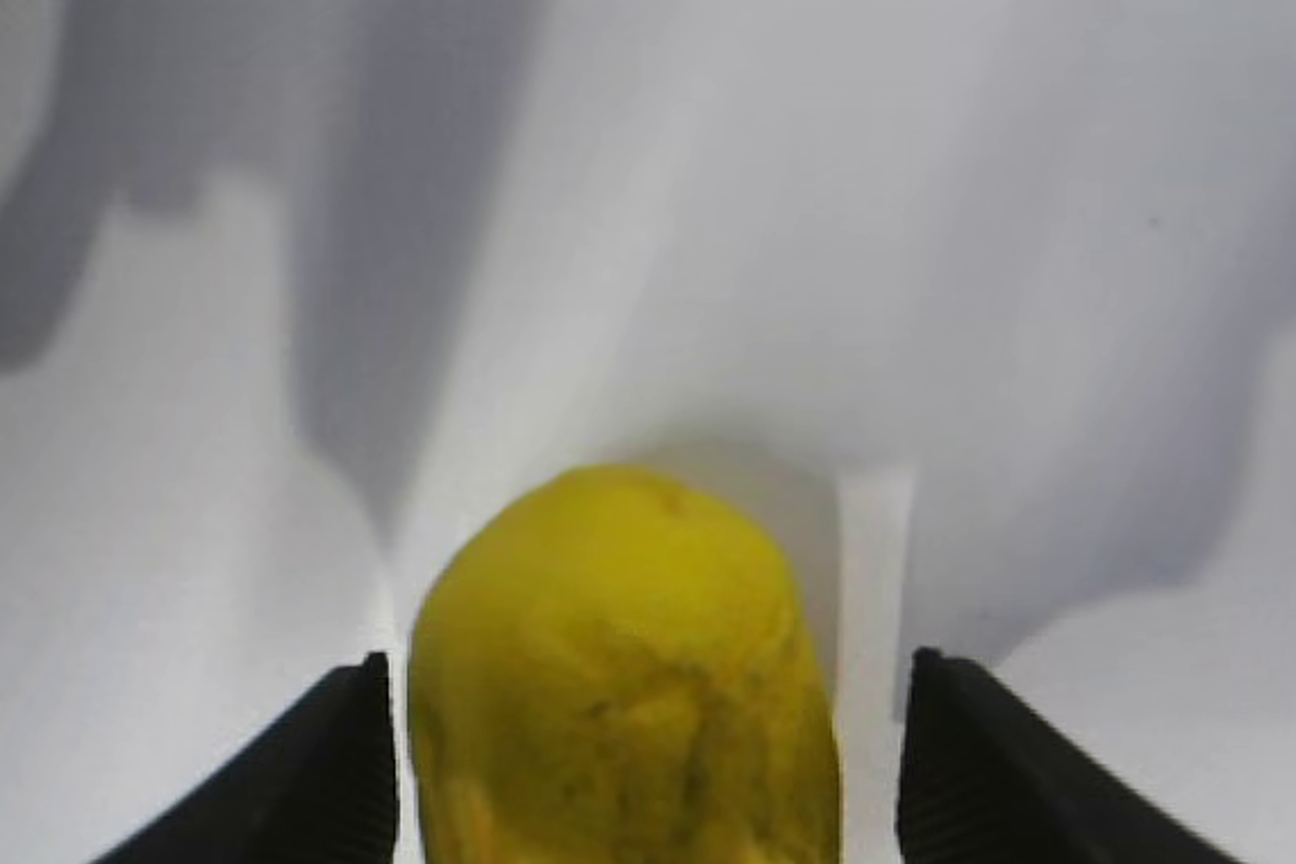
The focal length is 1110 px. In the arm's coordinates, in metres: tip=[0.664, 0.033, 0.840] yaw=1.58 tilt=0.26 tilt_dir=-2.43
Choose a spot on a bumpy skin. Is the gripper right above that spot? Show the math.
Bumpy skin: at (628, 785)
Going straight down, the gripper lands at: (642, 738)
Offset right in the picture ≈ 0.000 m
Offset up in the picture ≈ 0.002 m
Picture right, in the arm's axes = (cos(yaw), sin(yaw)) = (cos(1.58), sin(1.58)) = (-0.009, 1.000)
Picture up, in the arm's axes = (-sin(yaw), cos(yaw)) = (-1.000, -0.009)
Move = offset right * picture right + offset up * picture up = 0.000 * (-0.009, 1.000) + 0.002 * (-1.000, -0.009) = (-0.002, 0.000) m
Target = tip + move = (0.664, 0.033) + (-0.002, 0.000) = (0.662, 0.033) m
Length of the move = sqrt((-0.002)^2 + 0.000^2) = 0.002 m
Lined up (within 0.02 m)? 0.002 < 0.02, so yes
